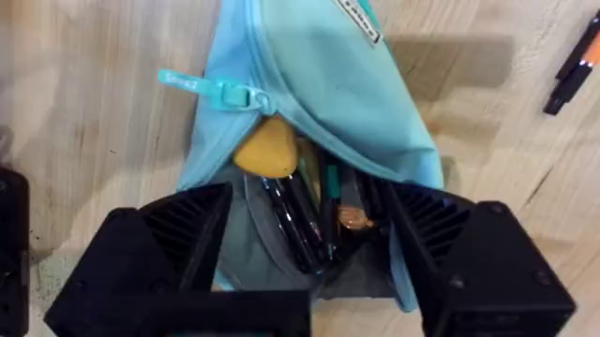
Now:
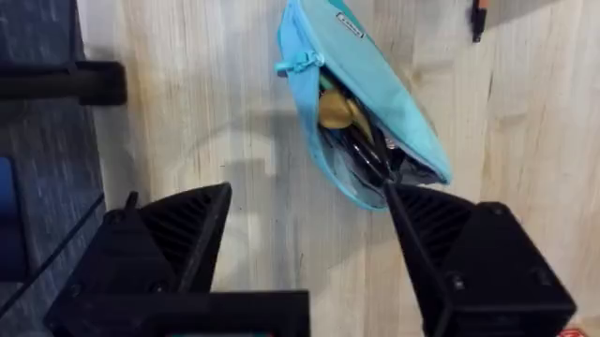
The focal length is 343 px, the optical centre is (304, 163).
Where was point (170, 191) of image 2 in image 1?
[36, 157]
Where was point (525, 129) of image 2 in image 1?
[560, 263]
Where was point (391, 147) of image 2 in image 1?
[347, 225]
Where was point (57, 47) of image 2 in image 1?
out of view
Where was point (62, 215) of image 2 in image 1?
hidden
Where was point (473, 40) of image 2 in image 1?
[546, 109]
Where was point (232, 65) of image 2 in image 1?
[154, 13]
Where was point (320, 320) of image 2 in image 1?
out of view
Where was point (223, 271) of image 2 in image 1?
hidden
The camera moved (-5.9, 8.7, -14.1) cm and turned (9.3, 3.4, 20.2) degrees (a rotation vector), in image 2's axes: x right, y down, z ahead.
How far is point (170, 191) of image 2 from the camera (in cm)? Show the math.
In image 1: (36, 157)
Lens distortion: small
Corrected for the turn = (36, 157) rotated by (-9.3, -3.4, -20.2) degrees = (18, 318)
Disparity in x = 18 - 170 = -152 px
Pixels from centre = 18 - 304 = -286 px
Depth = (focal length * move right - pixels from centre * move ahead) / disparity = (343 * (-5.9) - (-286) * (-14.1)) / (-152) = (-2023.7 - 4032.6) / (-152) = -6056.3 / (-152) = 39.8 cm
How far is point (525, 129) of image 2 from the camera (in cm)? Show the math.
In image 1: (560, 263)
Lens distortion: small
Corrected for the turn = (560, 263) rotated by (-9.3, -3.4, -20.2) degrees = (567, 226)
Disparity in y = 226 - 129 = 97 px
Pixels from centre = 226 - 163 = 63 px
Depth = (focal length * move down - pixels from centre * move ahead) / disparity = (343 * 8.7 - 63 * (-14.1)) / 97 = (2984.1 - (-888.3)) / 97 = 3872.4 / 97 = 39.9 cm
